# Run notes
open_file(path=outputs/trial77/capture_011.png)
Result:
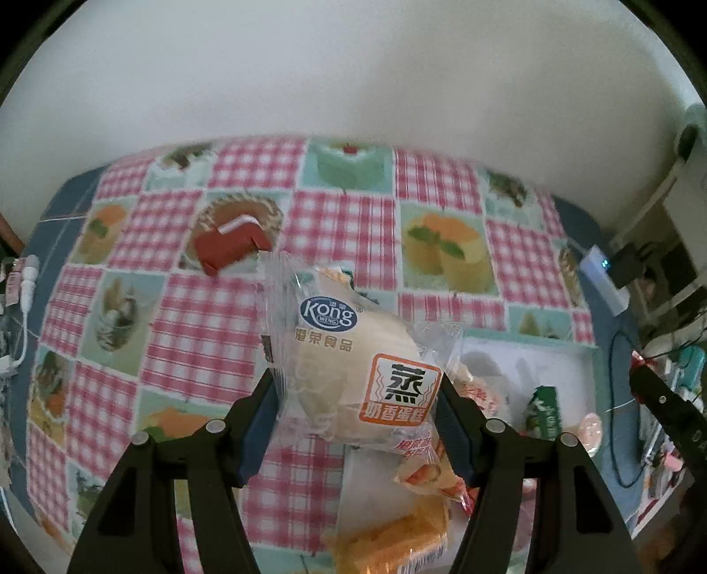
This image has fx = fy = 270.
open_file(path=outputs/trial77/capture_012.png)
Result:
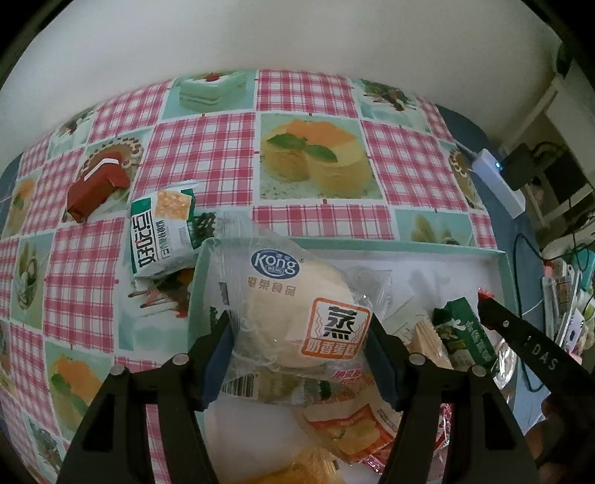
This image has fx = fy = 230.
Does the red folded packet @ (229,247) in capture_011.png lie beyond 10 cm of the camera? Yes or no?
Yes.
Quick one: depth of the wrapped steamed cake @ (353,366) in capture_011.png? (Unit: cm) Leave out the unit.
8.9
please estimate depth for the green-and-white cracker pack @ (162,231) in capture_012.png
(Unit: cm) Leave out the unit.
14.3
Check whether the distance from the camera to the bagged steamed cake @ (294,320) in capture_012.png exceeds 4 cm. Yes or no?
Yes.
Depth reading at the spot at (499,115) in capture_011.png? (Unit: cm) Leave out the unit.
28.7
